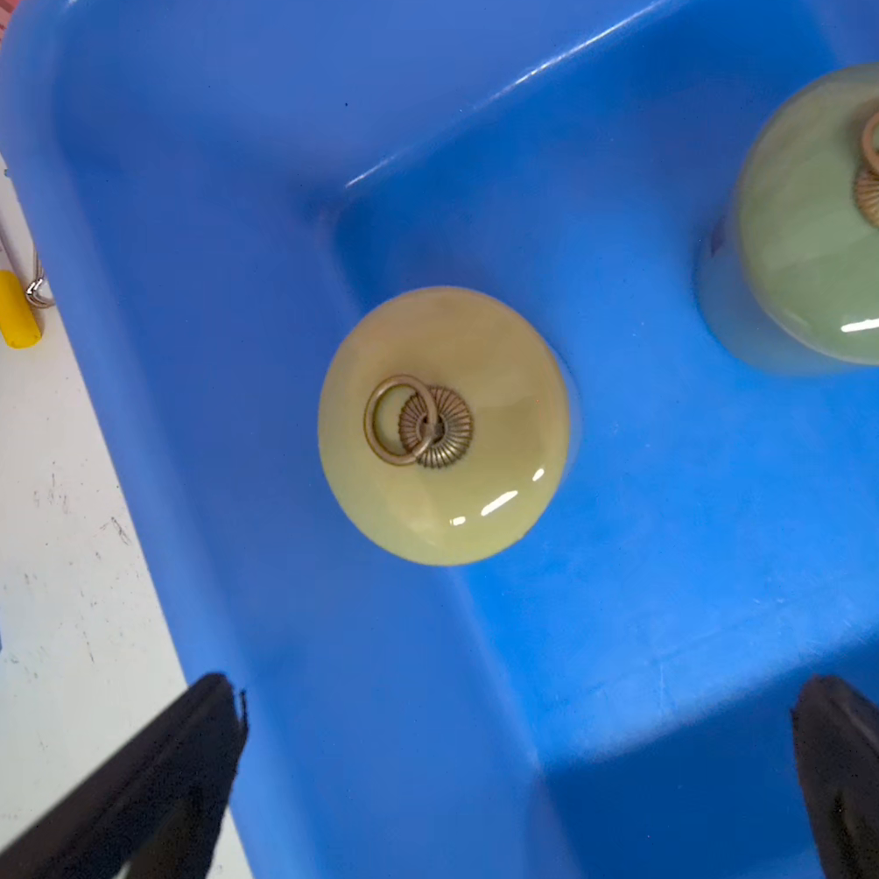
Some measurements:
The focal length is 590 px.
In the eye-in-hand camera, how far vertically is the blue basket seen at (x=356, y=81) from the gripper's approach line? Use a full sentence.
The tool-frame vertical offset from the gripper line to the blue basket seen at (x=356, y=81) comes out to 8.1 cm up.
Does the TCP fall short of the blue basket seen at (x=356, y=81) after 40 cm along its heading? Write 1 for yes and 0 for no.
0
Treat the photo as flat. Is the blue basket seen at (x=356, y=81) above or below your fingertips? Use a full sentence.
In the photo, the blue basket seen at (x=356, y=81) is above the fingertips.
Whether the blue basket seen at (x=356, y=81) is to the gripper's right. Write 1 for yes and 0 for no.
0
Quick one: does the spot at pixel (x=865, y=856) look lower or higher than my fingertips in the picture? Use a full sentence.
The spot at pixel (x=865, y=856) is lower in the picture.
